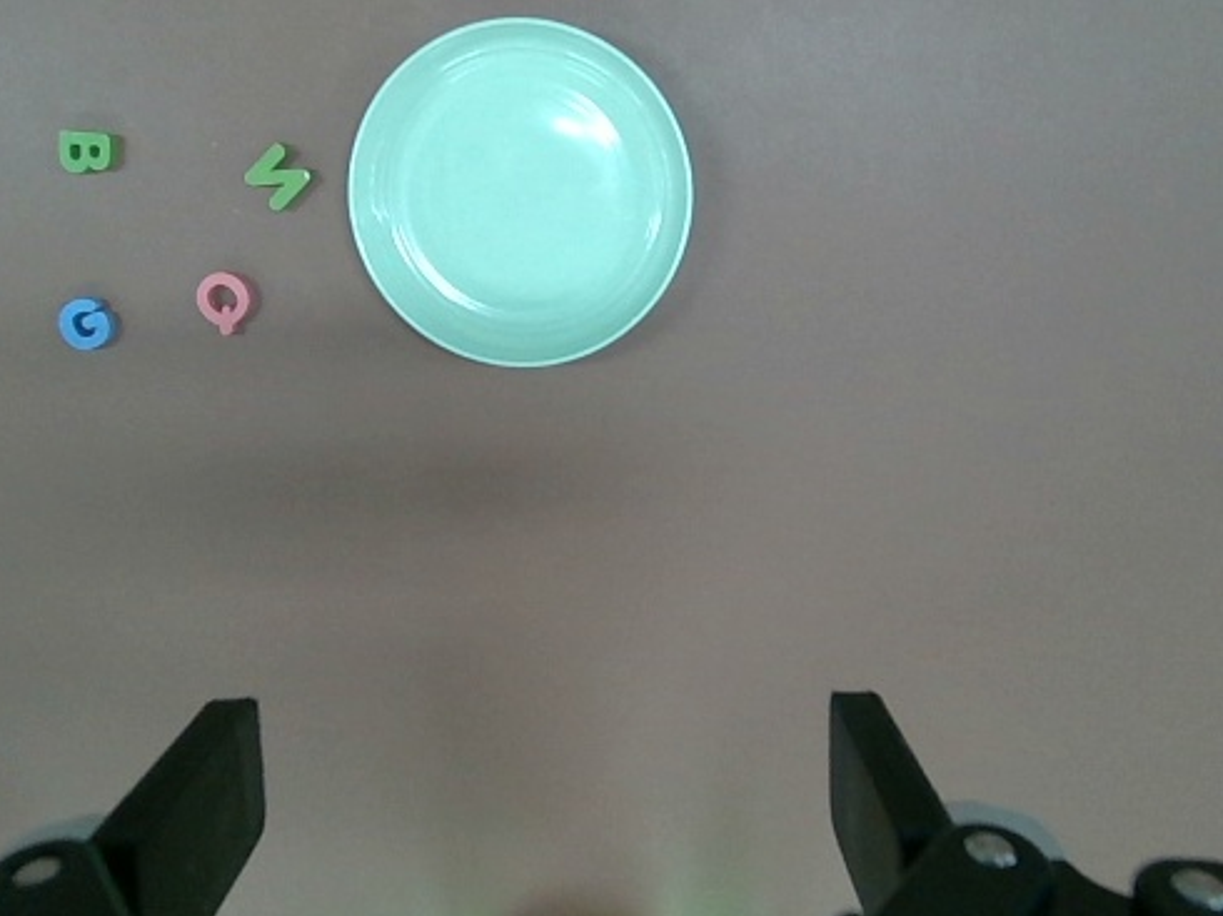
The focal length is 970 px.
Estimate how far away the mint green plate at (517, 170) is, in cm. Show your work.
Real size ≈ 19.7 cm
Edge pixels: (520, 21), (520, 365)
Apparent size = 365 - 21 = 344 px
Depth = focal length * real size / apparent size = 970 * 19.7 / 344 = 55.5 cm
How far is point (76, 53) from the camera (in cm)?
57.2
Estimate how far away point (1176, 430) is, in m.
0.595
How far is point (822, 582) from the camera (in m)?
0.621
